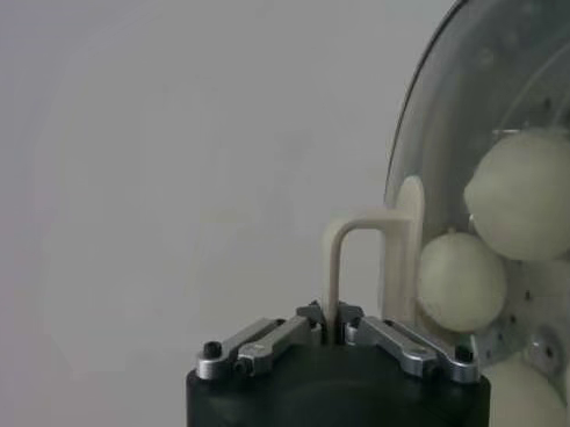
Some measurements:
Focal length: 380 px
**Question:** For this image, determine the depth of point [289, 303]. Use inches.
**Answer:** Somewhere near 21.0 in.

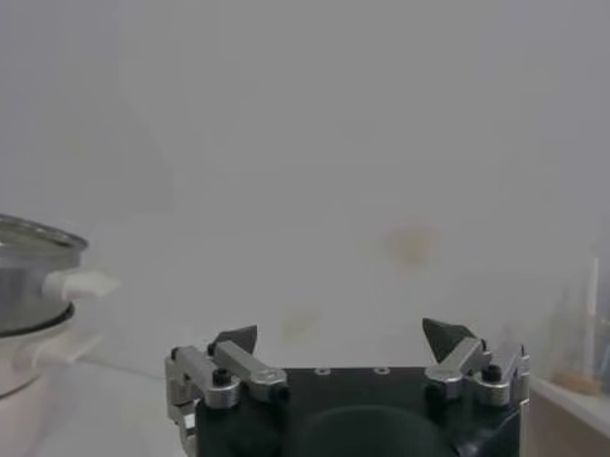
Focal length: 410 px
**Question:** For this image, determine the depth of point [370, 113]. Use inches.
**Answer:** Somewhere near 27.0 in.

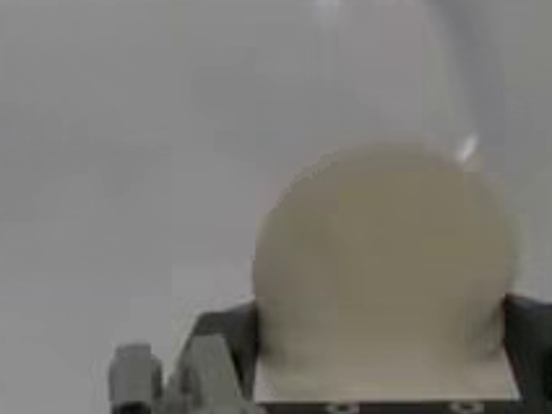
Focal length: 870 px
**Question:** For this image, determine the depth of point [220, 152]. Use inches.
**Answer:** Somewhere near 14.6 in.

